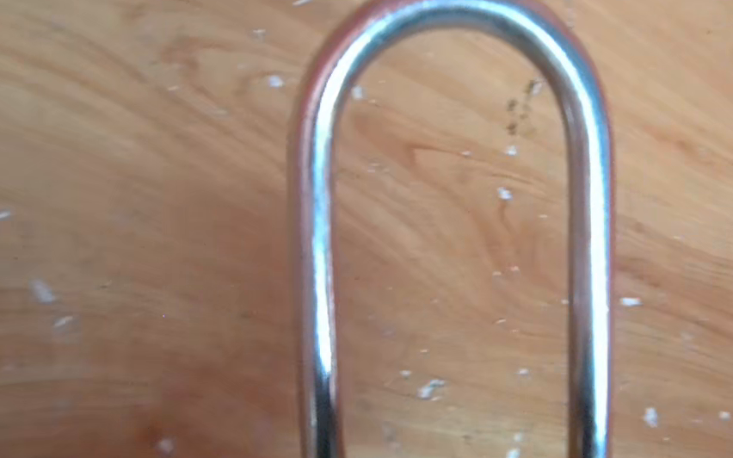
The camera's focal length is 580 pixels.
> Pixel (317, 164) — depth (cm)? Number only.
8.1
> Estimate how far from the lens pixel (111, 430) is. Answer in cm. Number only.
13.9
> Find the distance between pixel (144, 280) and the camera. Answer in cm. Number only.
15.1
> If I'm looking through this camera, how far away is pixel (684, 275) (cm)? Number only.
24.9
